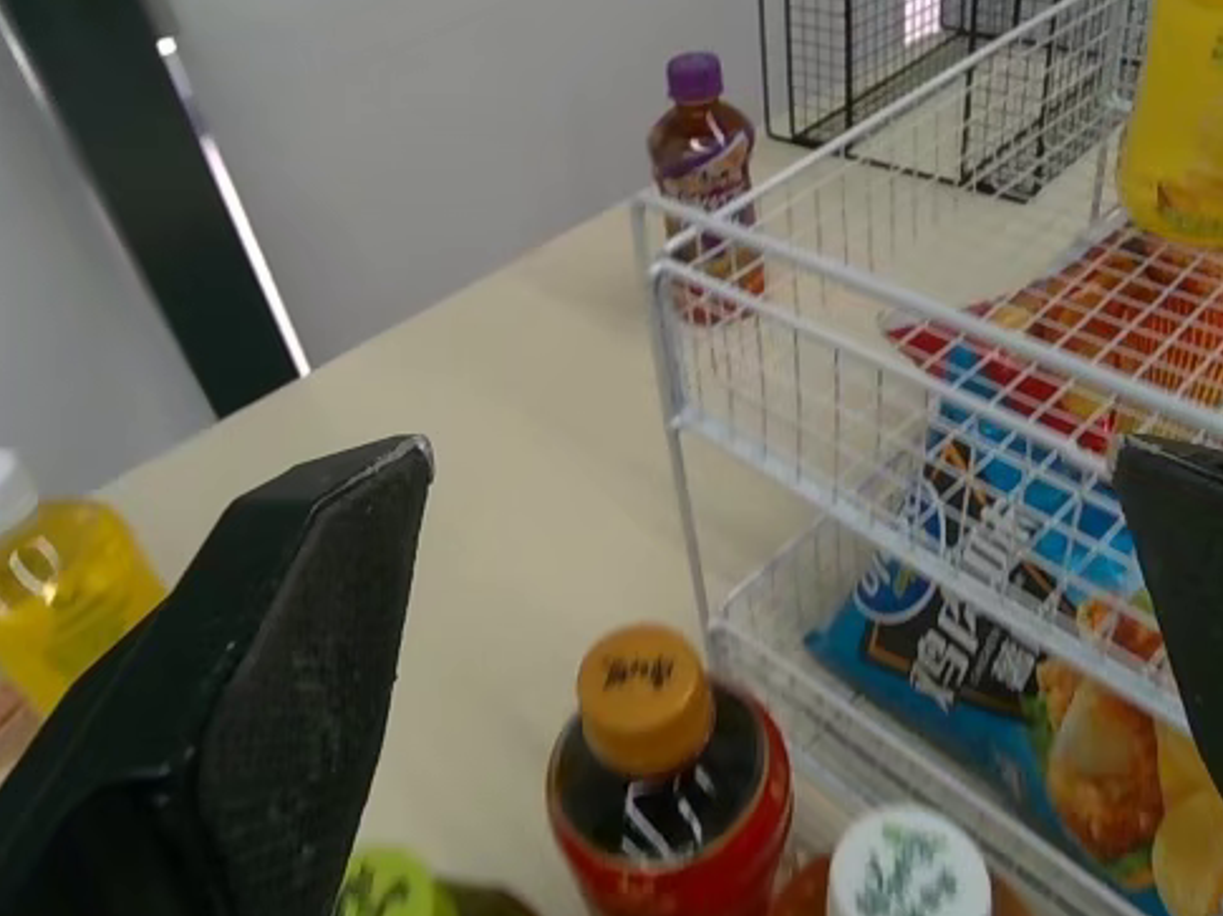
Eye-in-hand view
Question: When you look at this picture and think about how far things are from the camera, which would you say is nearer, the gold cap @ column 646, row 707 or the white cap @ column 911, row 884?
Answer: The white cap.

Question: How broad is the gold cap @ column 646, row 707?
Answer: 2.9 cm.

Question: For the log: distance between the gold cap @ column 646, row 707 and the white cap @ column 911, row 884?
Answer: 6.6 cm.

